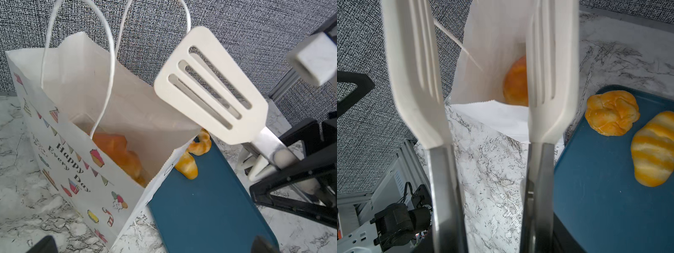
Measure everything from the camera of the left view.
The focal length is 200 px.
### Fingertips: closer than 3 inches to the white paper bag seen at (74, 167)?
no

